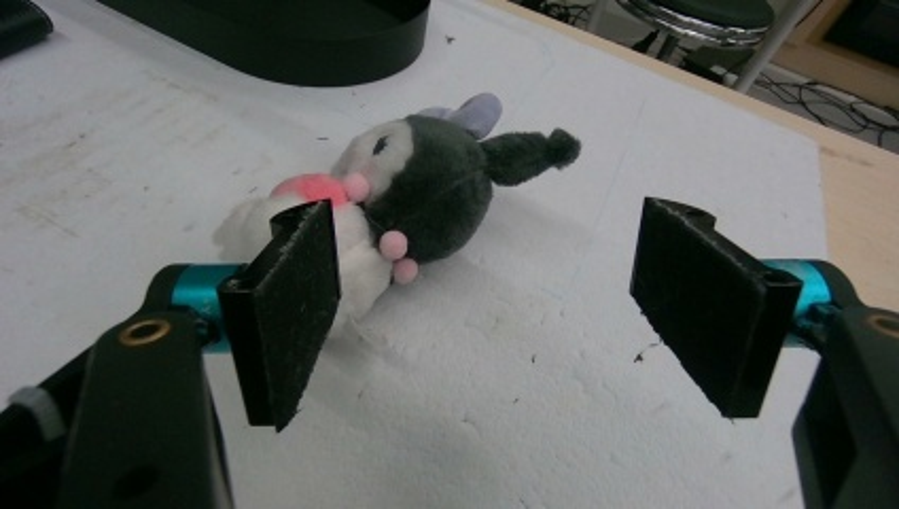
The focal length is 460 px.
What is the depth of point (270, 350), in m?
0.074
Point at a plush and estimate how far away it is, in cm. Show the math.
Pixel: (420, 168)
Opposite edges: (364, 135), (436, 259)
Apparent size = √((436 - 364)² + (259 - 135)²) = 143 px
True size ≈ 5.3 cm
Depth = focal length · true size / apparent size = 460 · 5.3 / 143 = 17.0 cm
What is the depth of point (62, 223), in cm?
18.4
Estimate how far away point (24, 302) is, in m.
0.161
